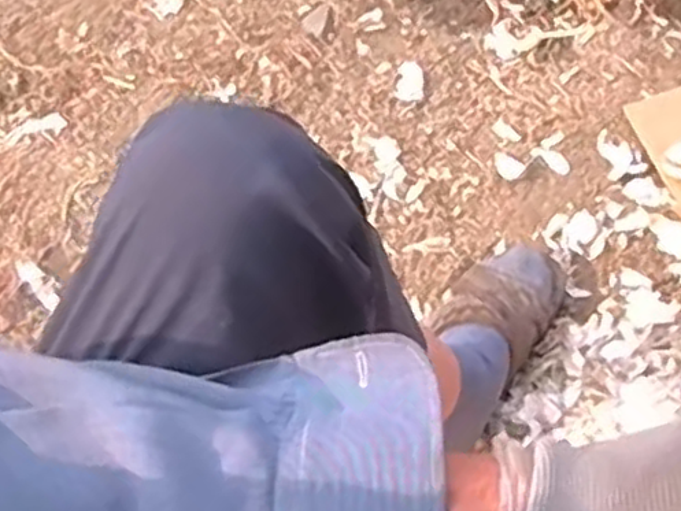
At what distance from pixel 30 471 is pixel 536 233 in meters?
0.71

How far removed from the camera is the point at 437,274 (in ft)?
3.00

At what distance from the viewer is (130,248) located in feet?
1.22

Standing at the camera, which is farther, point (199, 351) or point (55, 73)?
point (55, 73)

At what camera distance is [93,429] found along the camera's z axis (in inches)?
12.10

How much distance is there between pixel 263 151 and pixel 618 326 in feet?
1.92

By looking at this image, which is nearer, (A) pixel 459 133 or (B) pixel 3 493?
(B) pixel 3 493

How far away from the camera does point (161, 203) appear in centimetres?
37.1

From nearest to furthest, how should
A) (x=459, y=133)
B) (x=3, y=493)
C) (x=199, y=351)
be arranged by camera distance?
(x=3, y=493) → (x=199, y=351) → (x=459, y=133)

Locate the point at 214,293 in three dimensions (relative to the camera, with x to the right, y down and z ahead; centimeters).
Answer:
(-5.2, 1.6, 36.2)

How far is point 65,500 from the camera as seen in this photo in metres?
0.30

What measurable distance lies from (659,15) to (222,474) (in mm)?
945

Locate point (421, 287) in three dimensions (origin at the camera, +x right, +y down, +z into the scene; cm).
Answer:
(8.7, 3.5, 91.4)

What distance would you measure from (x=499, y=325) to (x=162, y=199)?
0.50 metres

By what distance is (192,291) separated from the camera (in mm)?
362

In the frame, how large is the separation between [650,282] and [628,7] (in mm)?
382

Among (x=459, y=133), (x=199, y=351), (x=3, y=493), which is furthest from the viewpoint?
(x=459, y=133)

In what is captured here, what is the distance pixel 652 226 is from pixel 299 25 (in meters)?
0.49

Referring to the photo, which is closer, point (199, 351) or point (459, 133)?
point (199, 351)

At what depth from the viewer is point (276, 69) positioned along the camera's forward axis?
105.6 centimetres

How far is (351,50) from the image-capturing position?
3.485ft

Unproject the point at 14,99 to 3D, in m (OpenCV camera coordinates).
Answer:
(-0.398, -0.190, 1.088)

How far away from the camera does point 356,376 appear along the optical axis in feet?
1.14
